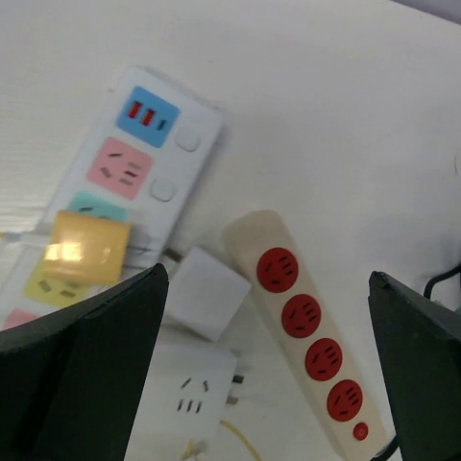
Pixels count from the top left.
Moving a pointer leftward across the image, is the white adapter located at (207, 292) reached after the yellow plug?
No

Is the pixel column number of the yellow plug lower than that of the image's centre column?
Yes

